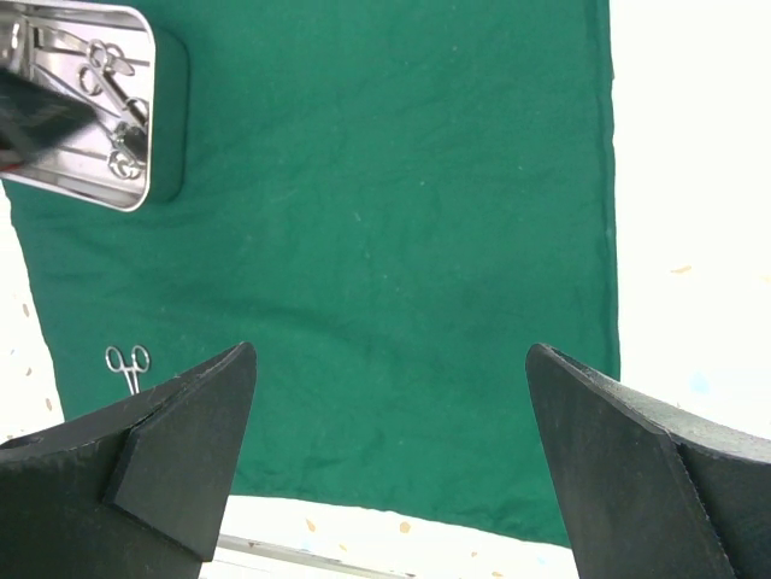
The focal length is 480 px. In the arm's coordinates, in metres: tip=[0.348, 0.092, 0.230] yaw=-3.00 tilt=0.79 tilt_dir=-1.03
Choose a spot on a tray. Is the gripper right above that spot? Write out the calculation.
Tray: at (133, 193)
Going straight down, the gripper lands at: (500, 276)
Offset right in the image ≈ -0.349 m
Offset up in the image ≈ 0.067 m
Image right, in the arm's axes = (cos(yaw), sin(yaw)) = (cos(-3.00), sin(-3.00)) = (-0.990, -0.141)
Image up, in the arm's axes = (-sin(yaw), cos(yaw)) = (0.141, -0.990)
Move = offset right × image right + offset up × image up = -0.349 × (-0.990, -0.141) + 0.067 × (0.141, -0.990) = (0.355, -0.017) m
New position = tip + move = (0.348, 0.092) + (0.355, -0.017) = (0.703, 0.075) m
Distance to move = √(0.355² + (-0.017)²) = 0.355 m
Lined up (within 0.02 m)? 0.355 ≥ 0.02, so no
